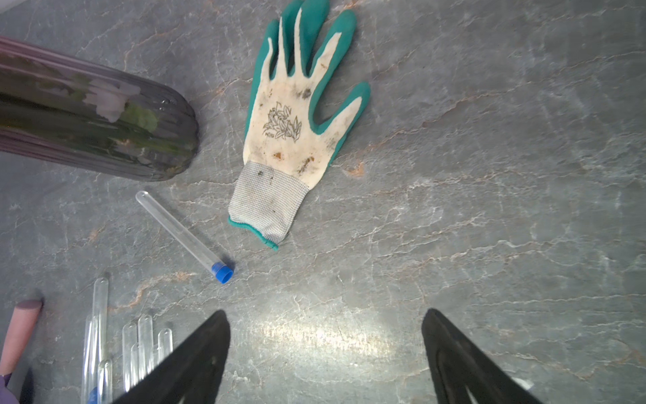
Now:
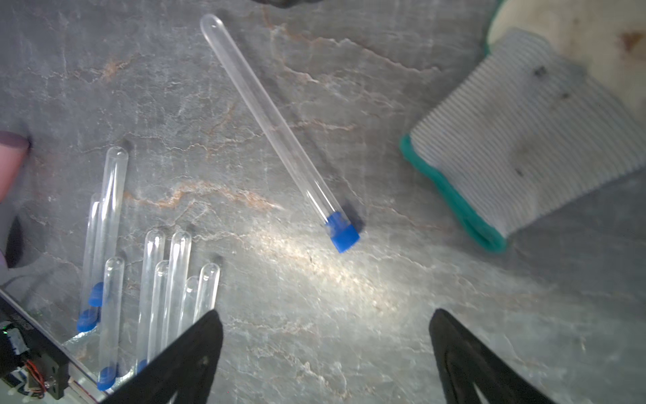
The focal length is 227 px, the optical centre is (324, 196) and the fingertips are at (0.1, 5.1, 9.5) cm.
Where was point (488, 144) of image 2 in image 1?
[256, 205]
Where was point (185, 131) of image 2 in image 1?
[138, 252]
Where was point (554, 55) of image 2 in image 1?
[262, 165]
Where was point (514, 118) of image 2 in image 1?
[260, 192]
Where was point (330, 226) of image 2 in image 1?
[216, 271]
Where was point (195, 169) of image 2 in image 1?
[147, 272]
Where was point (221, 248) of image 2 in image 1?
[170, 316]
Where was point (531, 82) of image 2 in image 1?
[259, 177]
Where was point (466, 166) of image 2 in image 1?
[252, 216]
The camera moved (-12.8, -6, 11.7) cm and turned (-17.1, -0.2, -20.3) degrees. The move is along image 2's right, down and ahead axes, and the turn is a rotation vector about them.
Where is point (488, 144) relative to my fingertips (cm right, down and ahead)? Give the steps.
Same point in image 1: (256, 205)
Lens distortion: small
Without the rotation = (256, 205) rotated by (17.1, 0.2, 20.3) degrees = (267, 112)
Parallax in x = 267 − 488 = -221 px
Pixels from centre = 267 − 324 = -57 px
Depth = (focal length × move right − pixels from centre × move ahead) ÷ parallax = (227 × (-12.8) − (-57) × 11.7) ÷ (-221) = (-2905.6 − (-666.9)) ÷ (-221) = -2238.7 ÷ (-221) = 10.1 cm
Right of the camera ≈ 7.3 cm
Down from the camera ≈ -2.1 cm
From the fingertips = (right, down, depth) − fingertips = (7.3, -2.1, 10.1) − (0.1, 5.1, 9.5) = (7.2, -7.2, 0.6) cm
Would the fingertips close on that exact spot? no
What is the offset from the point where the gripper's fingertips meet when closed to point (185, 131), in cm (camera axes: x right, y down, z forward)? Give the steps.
Same point in image 1: (138, 252)
Lens distortion: small
Without the rotation = (138, 252) rotated by (17.1, 0.2, 20.3) degrees = (141, 116)
Parallax in x = 141 − 185 = -44 px
Pixels from centre = 141 − 324 = -183 px
Depth = (focal length × move right − pixels from centre × move ahead) ÷ parallax = (227 × (-12.8) − (-183) × 11.7) ÷ (-44) = (-2905.6 − (-2141.1)) ÷ (-44) = -764.5 ÷ (-44) = 17.4 cm
Right of the camera ≈ -10.7 cm
Down from the camera ≈ -4.7 cm
From the fingertips = (right, down, depth) − fingertips = (-10.7, -4.7, 17.4) − (0.1, 5.1, 9.5) = (-10.8, -9.8, 7.9) cm
Would the fingertips close on that exact spot? no
